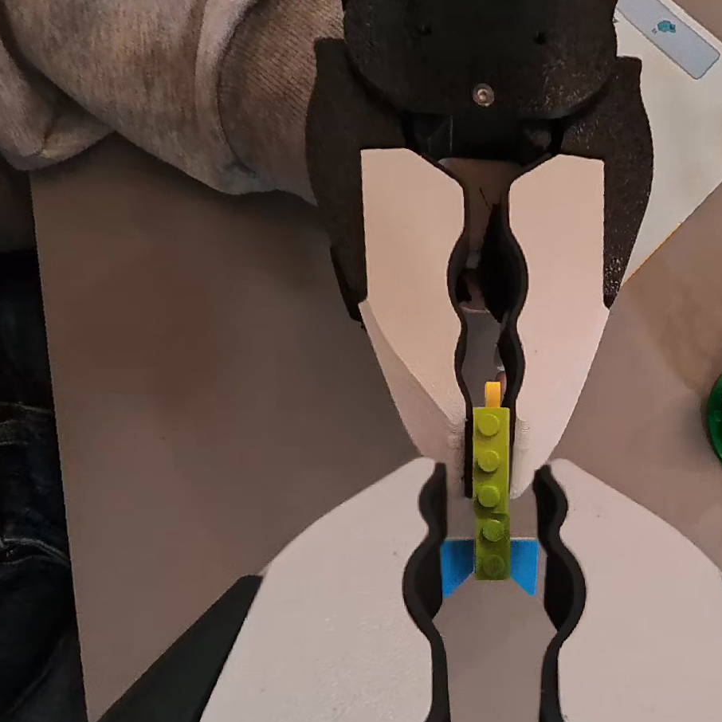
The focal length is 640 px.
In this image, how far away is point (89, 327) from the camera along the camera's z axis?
312 mm

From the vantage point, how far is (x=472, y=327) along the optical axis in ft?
0.937

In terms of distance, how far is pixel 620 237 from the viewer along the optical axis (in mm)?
171

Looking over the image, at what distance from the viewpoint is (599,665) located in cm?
6.9

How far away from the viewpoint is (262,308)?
0.302 m

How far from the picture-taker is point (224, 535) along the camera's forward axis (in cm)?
27.4

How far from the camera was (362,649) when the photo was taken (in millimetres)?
78

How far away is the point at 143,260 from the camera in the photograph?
0.317m

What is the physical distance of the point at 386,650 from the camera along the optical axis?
0.077 meters
